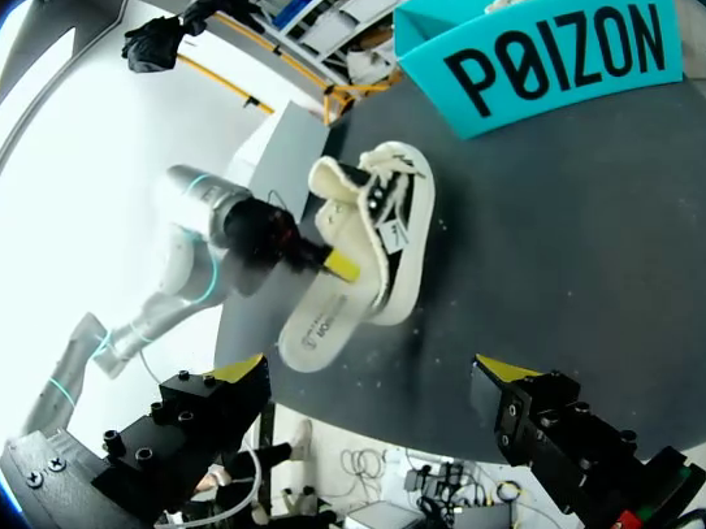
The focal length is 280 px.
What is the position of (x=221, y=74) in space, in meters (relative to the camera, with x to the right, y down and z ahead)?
(-1.104, -1.536, 1.662)

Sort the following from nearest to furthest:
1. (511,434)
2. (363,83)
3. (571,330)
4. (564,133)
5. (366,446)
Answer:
1. (511,434)
2. (571,330)
3. (564,133)
4. (366,446)
5. (363,83)

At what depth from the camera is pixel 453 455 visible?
0.698ft

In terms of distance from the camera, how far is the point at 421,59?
0.235 m

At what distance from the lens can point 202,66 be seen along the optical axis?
1.107 metres

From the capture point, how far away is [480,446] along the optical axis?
198mm

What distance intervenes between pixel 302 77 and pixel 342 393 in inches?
97.12

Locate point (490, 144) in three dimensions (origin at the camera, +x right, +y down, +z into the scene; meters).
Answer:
(0.178, -0.158, 0.304)

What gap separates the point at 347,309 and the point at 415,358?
0.092m

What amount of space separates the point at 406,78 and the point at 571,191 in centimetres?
47.0

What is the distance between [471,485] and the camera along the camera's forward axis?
62.8cm

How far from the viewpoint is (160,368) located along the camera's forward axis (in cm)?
121.3

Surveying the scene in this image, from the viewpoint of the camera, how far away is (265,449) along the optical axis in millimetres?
1202

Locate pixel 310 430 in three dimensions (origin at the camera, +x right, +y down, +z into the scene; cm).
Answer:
(-26.3, 95.8, 137.3)

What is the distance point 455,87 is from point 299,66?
1.978m

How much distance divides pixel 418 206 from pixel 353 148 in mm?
290

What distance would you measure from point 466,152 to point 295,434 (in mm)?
1674

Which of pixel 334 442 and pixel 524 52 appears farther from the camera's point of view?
pixel 334 442

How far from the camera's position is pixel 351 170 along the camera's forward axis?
0.293 m

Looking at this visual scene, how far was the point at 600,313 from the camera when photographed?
0.532ft

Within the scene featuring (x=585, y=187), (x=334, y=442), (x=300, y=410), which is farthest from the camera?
(x=334, y=442)

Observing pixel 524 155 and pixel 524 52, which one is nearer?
pixel 524 52

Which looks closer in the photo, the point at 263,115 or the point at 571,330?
the point at 571,330
